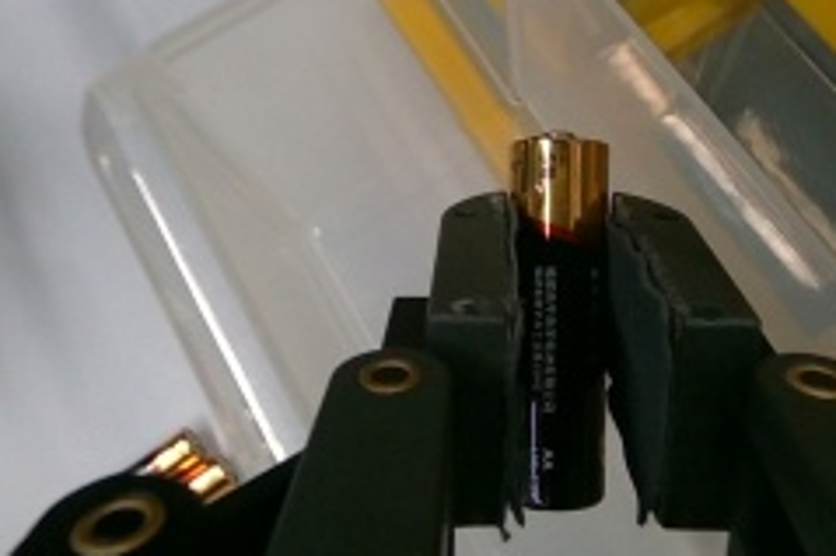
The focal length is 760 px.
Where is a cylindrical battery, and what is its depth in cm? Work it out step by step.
Position in the image: (557, 159)
Endpoints: (559, 134), (559, 508)
Apparent size = 508 - 134 = 374 px
Real size ≈ 4.5 cm
Depth = focal length · real size / apparent size = 760 · 4.5 / 374 = 9.1 cm
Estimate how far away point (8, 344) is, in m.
0.304
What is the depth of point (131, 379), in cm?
29.7
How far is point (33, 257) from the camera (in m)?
0.318
